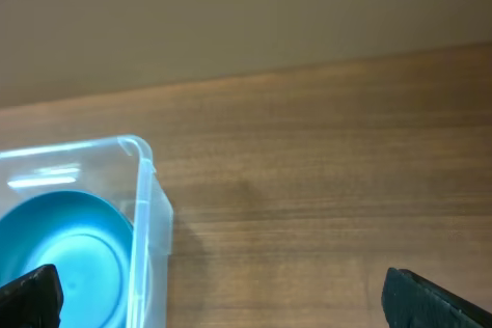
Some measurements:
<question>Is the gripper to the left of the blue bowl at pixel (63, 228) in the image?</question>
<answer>no</answer>
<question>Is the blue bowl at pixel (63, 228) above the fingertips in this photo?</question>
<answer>yes</answer>
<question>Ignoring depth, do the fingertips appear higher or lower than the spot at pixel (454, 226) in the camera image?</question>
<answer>lower</answer>
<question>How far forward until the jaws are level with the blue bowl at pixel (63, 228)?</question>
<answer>about 25 cm</answer>
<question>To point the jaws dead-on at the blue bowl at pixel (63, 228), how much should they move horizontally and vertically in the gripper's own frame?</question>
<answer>left: 20 cm, then down: 17 cm</answer>
